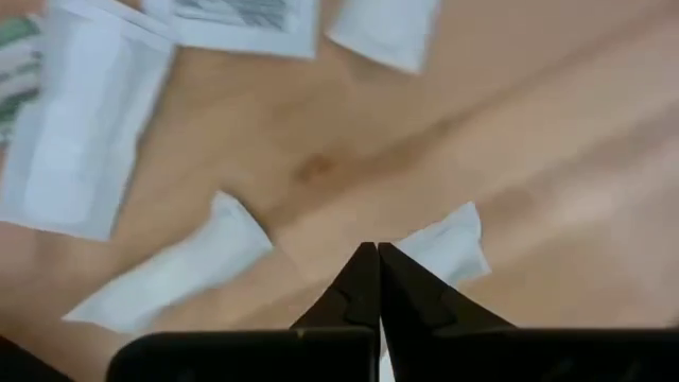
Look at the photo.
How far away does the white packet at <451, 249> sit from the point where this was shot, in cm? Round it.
~17 centimetres
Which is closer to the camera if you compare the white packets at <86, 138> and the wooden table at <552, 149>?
the white packets
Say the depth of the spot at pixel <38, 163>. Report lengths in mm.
~112 millimetres
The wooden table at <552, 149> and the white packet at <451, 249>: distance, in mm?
~66 millimetres
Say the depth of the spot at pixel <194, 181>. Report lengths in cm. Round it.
~13 centimetres
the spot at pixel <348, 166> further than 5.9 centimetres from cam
yes
